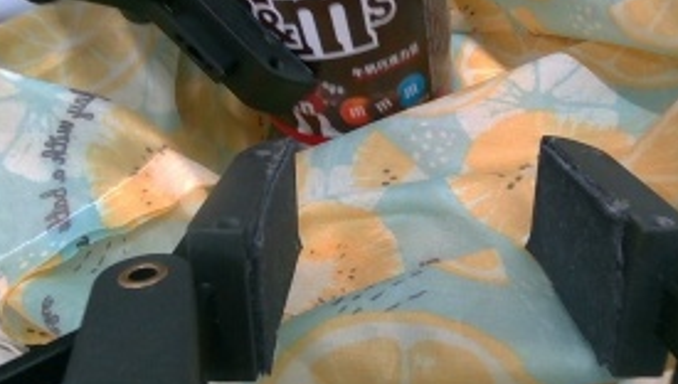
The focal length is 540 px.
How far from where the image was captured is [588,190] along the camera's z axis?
0.255 feet

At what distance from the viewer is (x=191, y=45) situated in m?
0.14

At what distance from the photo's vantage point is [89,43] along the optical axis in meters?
0.17

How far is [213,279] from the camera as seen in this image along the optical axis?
0.237ft

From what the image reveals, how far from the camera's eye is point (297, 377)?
93 millimetres

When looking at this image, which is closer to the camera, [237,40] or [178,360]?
[178,360]

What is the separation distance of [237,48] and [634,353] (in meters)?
0.11

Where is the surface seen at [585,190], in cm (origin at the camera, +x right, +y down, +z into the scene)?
(3.7, 0.0, 7.8)

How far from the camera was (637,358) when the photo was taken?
73 mm

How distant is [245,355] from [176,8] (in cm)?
9.9

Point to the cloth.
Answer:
[654,16]

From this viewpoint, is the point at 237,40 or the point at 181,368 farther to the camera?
the point at 237,40

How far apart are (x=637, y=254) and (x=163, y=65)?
15.4 cm

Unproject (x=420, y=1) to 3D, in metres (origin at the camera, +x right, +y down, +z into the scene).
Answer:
(0.022, -0.052, 0.142)

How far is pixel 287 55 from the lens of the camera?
141 mm

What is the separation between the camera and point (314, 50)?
14.5 centimetres

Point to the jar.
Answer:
(334, 3)
